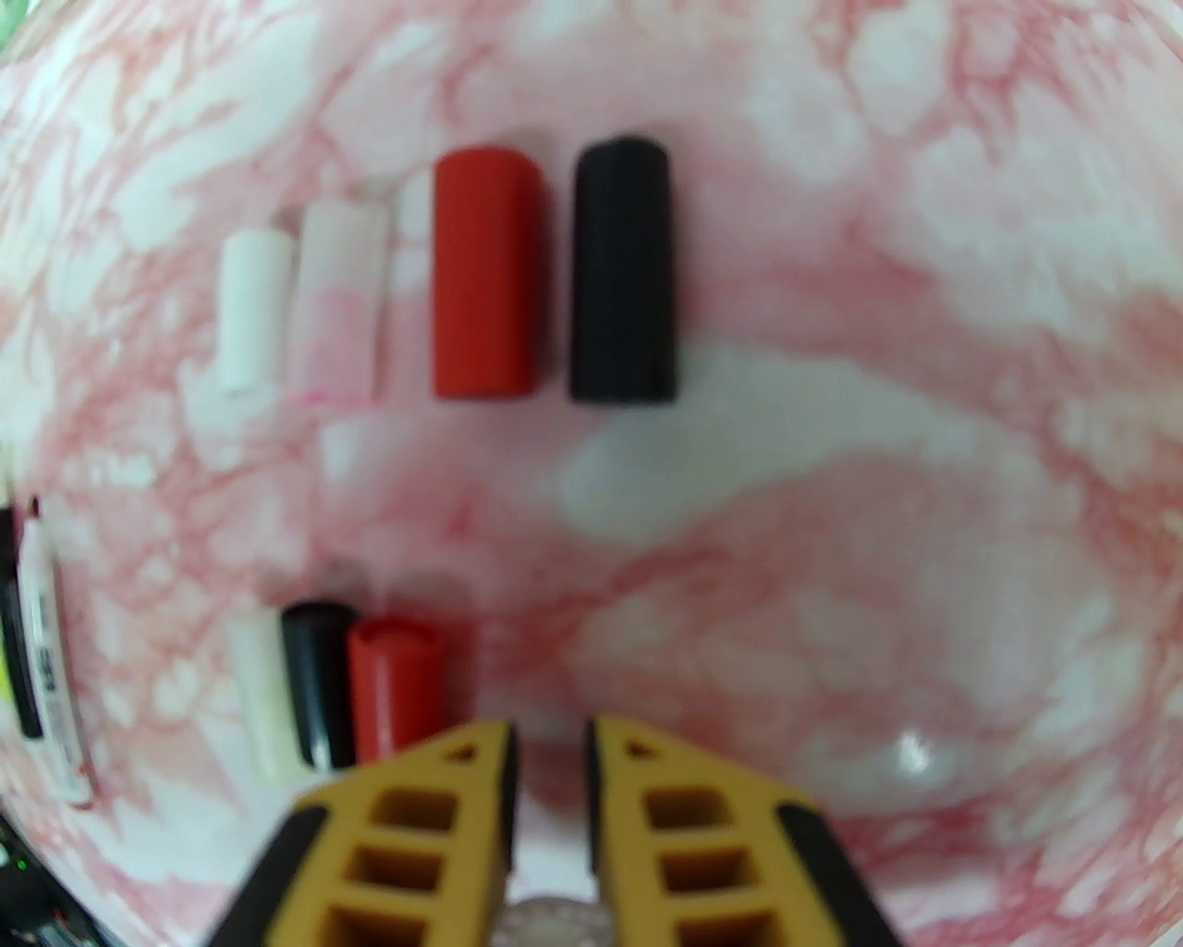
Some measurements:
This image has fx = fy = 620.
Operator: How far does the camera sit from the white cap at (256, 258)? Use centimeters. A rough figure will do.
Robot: 10
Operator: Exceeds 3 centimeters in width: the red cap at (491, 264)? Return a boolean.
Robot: False
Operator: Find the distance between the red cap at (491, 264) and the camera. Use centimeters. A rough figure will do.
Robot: 8
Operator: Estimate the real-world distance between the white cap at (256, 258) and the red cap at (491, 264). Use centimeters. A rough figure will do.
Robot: 5
